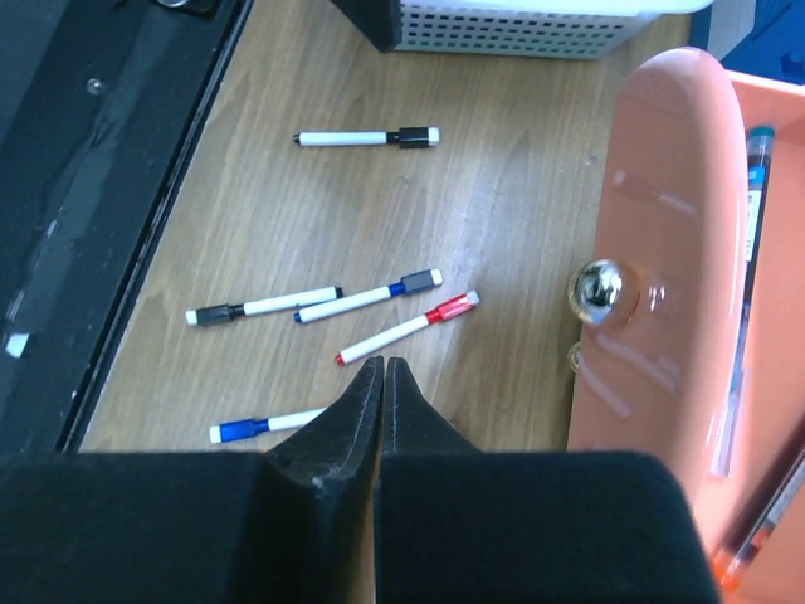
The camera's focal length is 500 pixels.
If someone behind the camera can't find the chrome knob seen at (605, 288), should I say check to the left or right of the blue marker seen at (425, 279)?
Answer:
Right.
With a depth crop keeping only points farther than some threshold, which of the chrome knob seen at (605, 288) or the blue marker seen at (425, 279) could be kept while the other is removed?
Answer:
The blue marker.
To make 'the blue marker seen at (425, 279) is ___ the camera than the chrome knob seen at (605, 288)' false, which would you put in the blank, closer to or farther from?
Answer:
Closer to.
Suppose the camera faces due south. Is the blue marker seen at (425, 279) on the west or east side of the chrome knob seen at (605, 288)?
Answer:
East.
